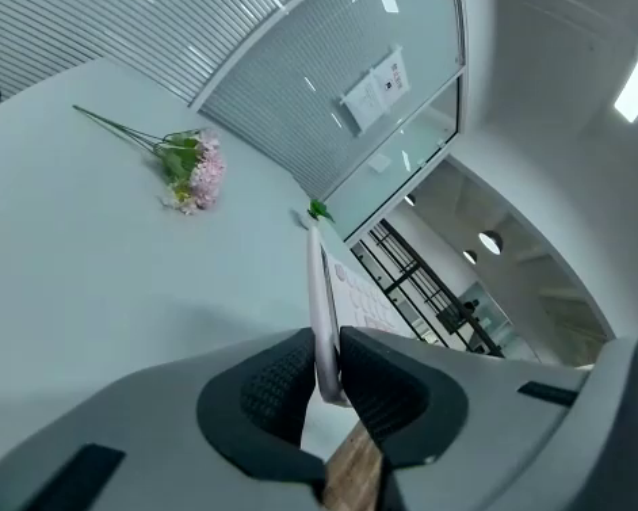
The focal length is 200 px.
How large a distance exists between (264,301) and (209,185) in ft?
0.651

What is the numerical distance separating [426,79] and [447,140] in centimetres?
129.4

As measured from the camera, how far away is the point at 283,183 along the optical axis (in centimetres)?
87.5

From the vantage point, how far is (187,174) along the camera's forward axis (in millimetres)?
267

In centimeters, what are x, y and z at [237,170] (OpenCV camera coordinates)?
(-24.9, -25.5, 56.4)

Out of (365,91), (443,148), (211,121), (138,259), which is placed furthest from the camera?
(443,148)

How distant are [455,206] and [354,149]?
14.586ft

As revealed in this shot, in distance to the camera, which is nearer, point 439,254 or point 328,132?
point 328,132

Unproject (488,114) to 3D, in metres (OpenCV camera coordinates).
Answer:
(2.355, -1.890, 1.921)

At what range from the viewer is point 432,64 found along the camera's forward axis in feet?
3.240

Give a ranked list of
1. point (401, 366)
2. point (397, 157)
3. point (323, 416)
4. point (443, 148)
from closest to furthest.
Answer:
point (401, 366) < point (323, 416) < point (397, 157) < point (443, 148)

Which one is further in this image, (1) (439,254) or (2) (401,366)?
(1) (439,254)

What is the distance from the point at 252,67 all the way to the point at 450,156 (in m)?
2.701

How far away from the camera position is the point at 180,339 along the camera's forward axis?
0.168 m

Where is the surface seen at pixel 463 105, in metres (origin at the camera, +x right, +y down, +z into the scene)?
(1.539, -1.552, 1.531)

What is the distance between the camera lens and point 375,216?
8.185ft

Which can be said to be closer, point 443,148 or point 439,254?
point 443,148

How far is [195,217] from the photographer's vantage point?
293 millimetres

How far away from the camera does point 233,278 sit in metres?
0.278

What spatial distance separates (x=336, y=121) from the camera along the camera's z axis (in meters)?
1.080

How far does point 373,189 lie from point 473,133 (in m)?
1.752

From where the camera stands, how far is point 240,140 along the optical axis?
2.829 ft

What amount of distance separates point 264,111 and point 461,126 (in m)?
2.389
